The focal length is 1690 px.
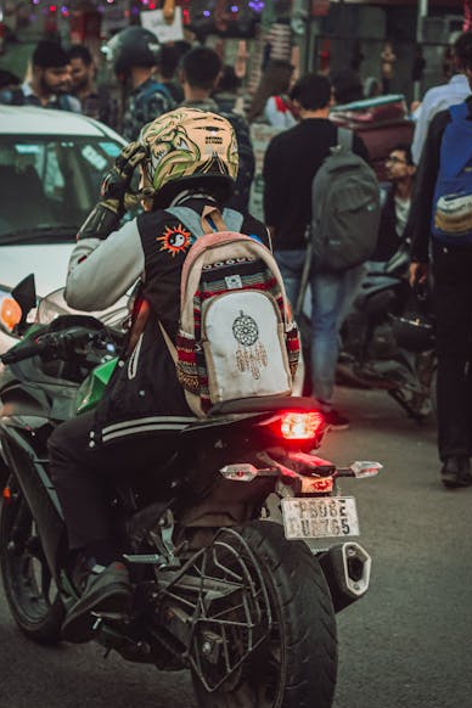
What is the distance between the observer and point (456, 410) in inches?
317

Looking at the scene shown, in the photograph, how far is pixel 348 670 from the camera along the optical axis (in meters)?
5.51

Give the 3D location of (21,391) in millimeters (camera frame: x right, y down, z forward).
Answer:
(-732, 127, 5754)

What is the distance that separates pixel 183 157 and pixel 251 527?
111cm

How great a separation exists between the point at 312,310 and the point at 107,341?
4.50m

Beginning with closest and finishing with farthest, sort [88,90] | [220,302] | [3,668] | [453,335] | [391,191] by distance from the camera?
[220,302]
[3,668]
[453,335]
[391,191]
[88,90]

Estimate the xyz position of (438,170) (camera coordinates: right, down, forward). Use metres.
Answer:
(0.96, -0.87, 8.04)

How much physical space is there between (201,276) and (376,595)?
7.32 feet

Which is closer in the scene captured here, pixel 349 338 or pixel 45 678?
pixel 45 678

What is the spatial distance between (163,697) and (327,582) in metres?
0.89

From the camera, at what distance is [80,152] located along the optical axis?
928cm

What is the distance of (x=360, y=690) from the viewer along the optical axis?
209 inches

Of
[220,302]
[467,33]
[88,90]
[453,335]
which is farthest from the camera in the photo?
[88,90]

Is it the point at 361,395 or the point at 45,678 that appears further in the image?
the point at 361,395

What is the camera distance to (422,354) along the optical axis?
380 inches

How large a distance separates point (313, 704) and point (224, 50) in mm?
17166

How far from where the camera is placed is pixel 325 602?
4327 millimetres

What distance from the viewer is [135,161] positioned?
16.1ft

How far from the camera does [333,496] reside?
4.44 metres

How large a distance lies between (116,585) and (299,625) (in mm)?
764

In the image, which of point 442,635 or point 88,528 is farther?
point 442,635

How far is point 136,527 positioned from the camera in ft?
16.2

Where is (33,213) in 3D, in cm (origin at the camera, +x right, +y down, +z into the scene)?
(-106, -73, 882)
